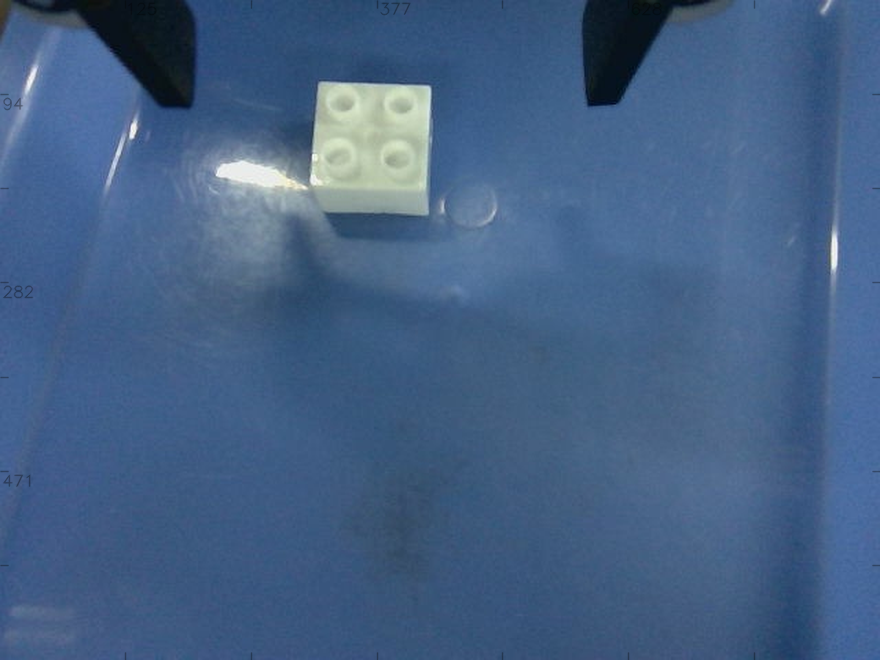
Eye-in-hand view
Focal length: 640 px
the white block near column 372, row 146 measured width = 32 mm
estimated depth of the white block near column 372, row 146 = 173 mm
